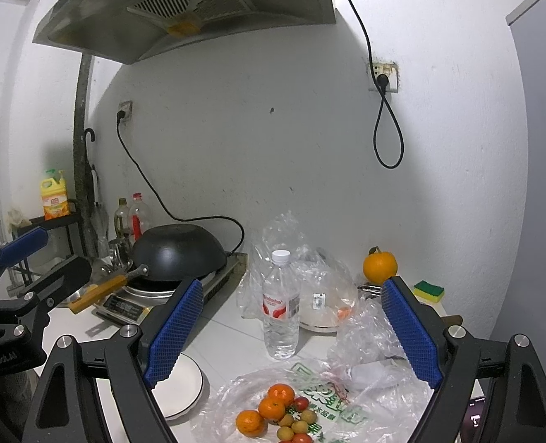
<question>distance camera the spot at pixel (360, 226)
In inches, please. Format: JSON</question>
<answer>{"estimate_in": 28.4}</answer>
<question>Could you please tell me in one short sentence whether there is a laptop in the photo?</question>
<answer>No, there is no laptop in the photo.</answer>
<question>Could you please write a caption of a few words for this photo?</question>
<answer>Kitchen counter with cookware and fruit</answer>
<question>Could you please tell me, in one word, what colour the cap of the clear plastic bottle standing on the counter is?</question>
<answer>White</answer>
